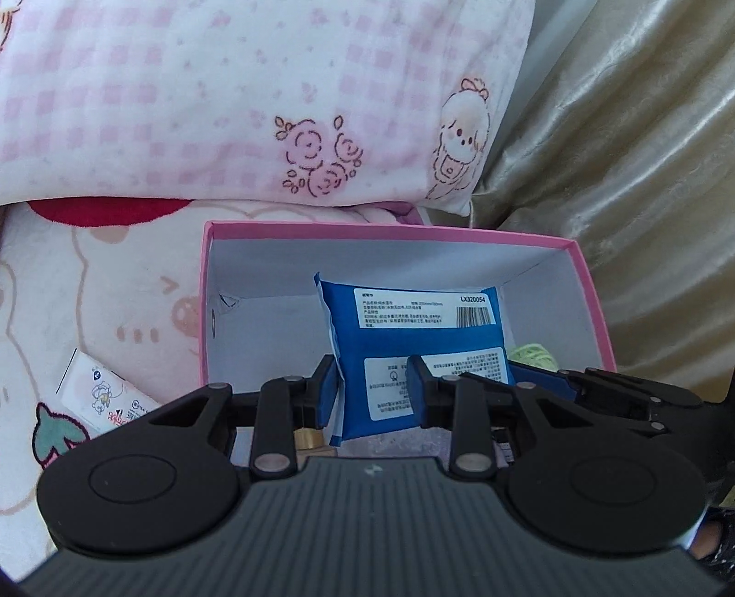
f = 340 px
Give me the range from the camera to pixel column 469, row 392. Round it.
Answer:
4 in.
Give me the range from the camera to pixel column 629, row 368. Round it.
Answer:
18 in.
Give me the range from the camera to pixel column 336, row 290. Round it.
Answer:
6 in.
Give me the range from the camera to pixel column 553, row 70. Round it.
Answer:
15 in.
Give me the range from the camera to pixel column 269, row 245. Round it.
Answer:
7 in.
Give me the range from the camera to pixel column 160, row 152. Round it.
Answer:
8 in.
